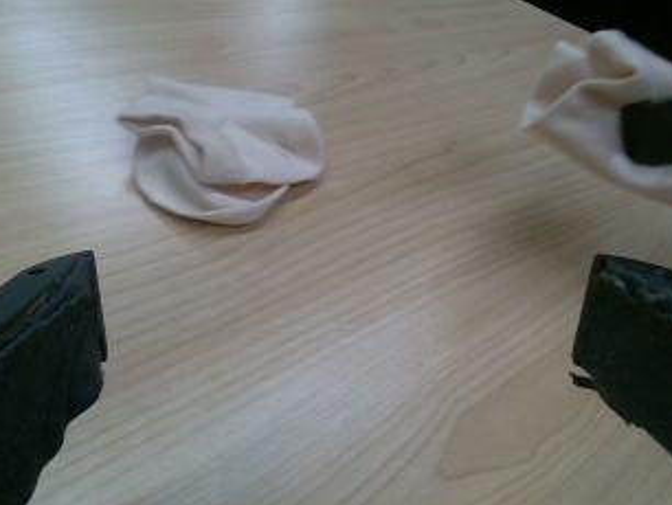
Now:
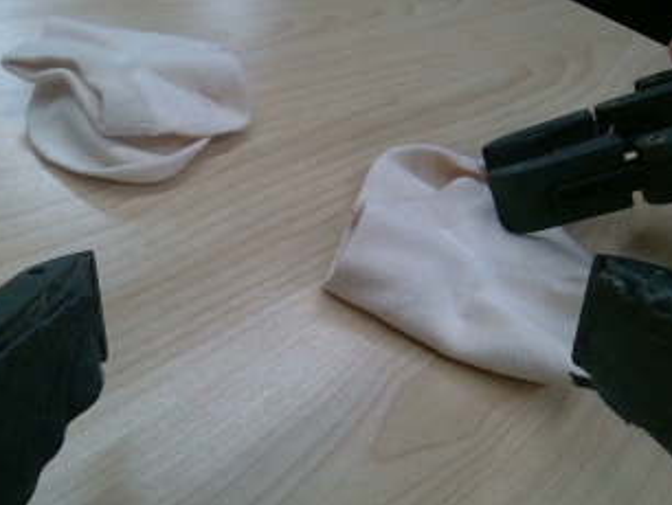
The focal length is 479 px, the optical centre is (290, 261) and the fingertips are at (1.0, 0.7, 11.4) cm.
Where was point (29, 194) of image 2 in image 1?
[137, 232]
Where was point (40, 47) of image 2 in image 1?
[147, 106]
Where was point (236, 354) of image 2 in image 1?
[318, 378]
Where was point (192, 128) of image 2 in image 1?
[274, 177]
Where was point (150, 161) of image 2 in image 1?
[240, 206]
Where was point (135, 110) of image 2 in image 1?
[228, 162]
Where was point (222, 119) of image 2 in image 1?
[299, 169]
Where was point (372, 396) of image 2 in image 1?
[436, 421]
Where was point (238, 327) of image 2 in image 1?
[319, 355]
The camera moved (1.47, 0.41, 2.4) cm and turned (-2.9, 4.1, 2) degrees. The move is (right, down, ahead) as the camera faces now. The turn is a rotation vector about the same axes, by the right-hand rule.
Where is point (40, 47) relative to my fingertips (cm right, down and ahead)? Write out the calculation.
Same point in image 1: (147, 106)
Lens distortion: small
Without the rotation = (147, 106) rotated by (2.9, -4.1, -2) degrees = (100, 80)
Disparity in x = 100 − 40 = 60 px
Pixels from centre = 100 − 290 = -190 px
Depth = (focal length × move right − pixels from centre × move ahead) ÷ disparity = (479 × 1.47 − (-190) × 2.4) ÷ 60 = (704.13 − (-456)) ÷ 60 = 1160.13 ÷ 60 = 19.3 cm
Right of the camera ≈ -10.2 cm
Down from the camera ≈ -8.8 cm
From the fingertips = (right, down, depth) − fingertips = (-10.2, -8.8, 19.3) − (1.0, 0.7, 11.4) = (-11.2, -9.5, 7.9) cm
Between the fingers? no
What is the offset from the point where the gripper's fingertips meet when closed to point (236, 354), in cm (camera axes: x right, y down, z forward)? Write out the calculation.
Same point in image 1: (318, 378)
Lens distortion: small
Without the rotation = (318, 378) rotated by (2.9, -4.1, -2) degrees = (287, 352)
Disparity in x = 287 − 236 = 51 px
Pixels from centre = 287 − 290 = -3 px
Depth = (focal length × move right − pixels from centre × move ahead) ÷ disparity = (479 × 1.47 − (-3) × 2.4) ÷ 51 = (704.13 − (-7.2)) ÷ 51 = 711.33 ÷ 51 = 13.9 cm
Right of the camera = (x − centre x) × depth ÷ focal length = (236 − 290) × 13.9 ÷ 479 = -1.6 cm
Down from the camera = (y − centre y) × depth ÷ focal length = (354 − 261) × 13.9 ÷ 479 = 2.7 cm
From the fingertips = (right, down, depth) − fingertips = (-1.6, 2.7, 13.9) − (1.0, 0.7, 11.4) = (-2.6, 2.0, 2.5) cm
Between the fingers? no
